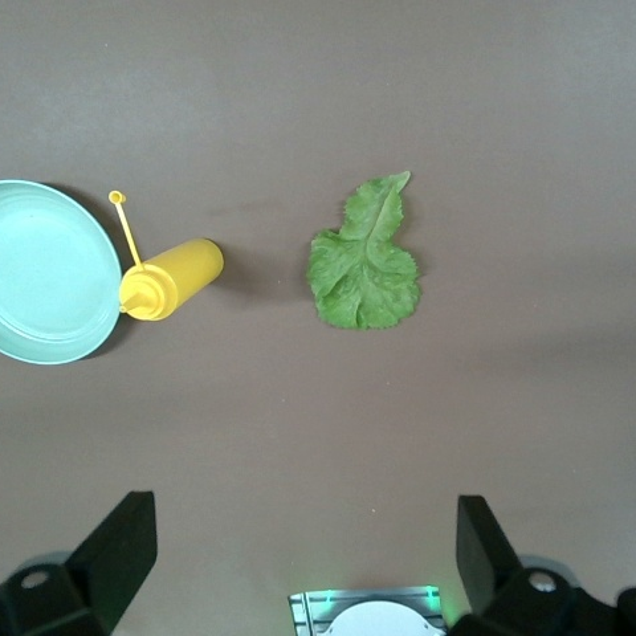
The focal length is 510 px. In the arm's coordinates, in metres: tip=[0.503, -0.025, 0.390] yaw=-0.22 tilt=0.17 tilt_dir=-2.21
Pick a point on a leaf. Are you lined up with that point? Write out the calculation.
Leaf: pixel (361, 277)
Spot straight below the gripper: (356, 279)
Gap right in the image ≈ 0.005 m
Gap up in the image ≈ 0.002 m
Image right, in the arm's axes = (cos(yaw), sin(yaw)) = (cos(-0.22), sin(-0.22)) = (0.976, -0.218)
Image up, in the arm's axes = (-sin(yaw), cos(yaw)) = (0.218, 0.976)
Move = gap right · image right + gap up · image up = 0.005 · (0.976, -0.218) + 0.002 · (0.218, 0.976) = (0.005, 0.001) m
New position = tip + move = (0.503, -0.025) + (0.005, 0.001) = (0.508, -0.024) m
Length of the move = √(0.005² + 0.001²) = 0.005 m
Lined up (within 0.02 m)? 0.005 < 0.02, so yes
